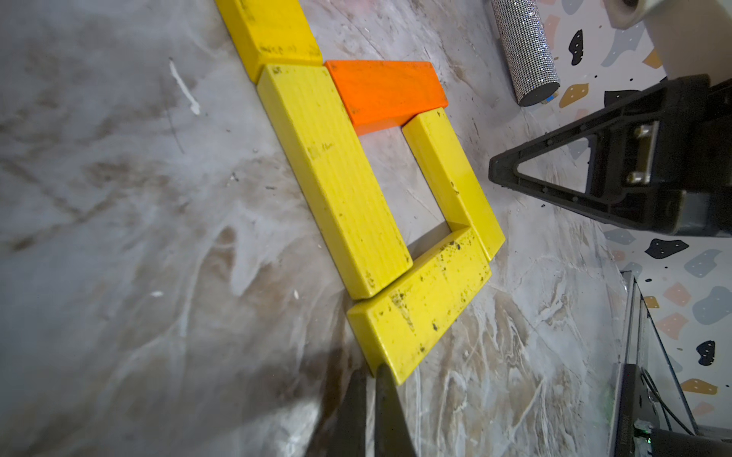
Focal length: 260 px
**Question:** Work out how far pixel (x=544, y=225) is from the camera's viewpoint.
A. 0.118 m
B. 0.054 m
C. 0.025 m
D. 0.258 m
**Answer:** D

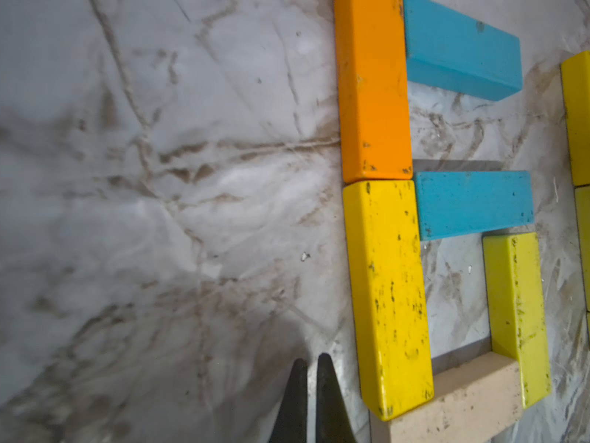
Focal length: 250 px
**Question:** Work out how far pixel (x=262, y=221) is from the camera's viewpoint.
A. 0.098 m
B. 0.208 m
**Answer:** A

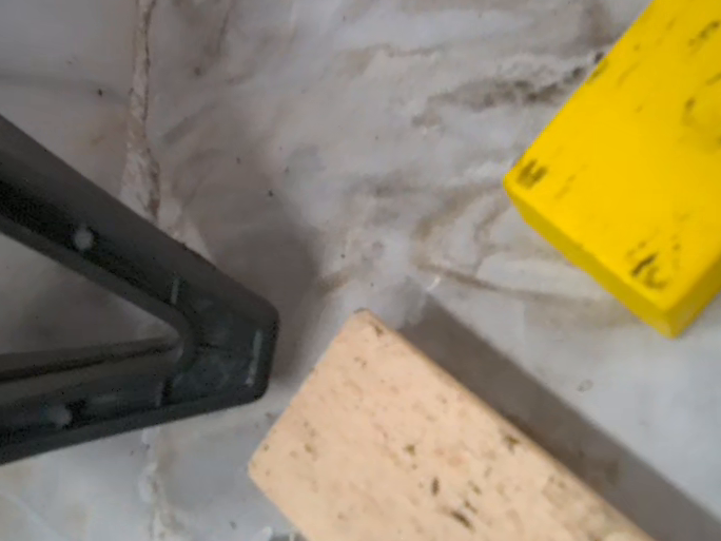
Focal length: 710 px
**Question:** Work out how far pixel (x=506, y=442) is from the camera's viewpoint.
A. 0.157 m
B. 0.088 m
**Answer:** B

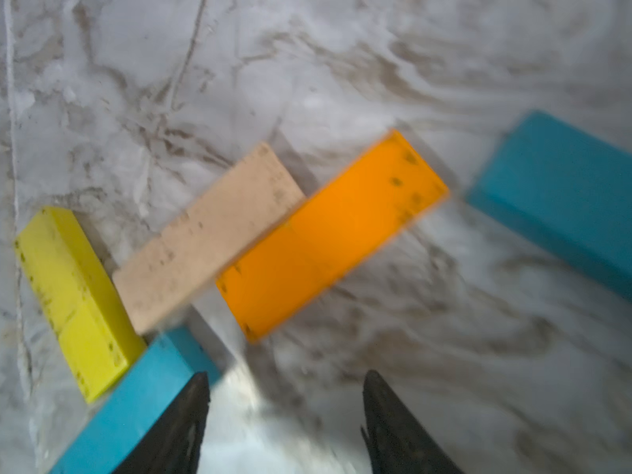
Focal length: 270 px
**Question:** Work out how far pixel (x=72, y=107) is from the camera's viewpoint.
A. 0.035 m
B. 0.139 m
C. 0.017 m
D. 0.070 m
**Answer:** B

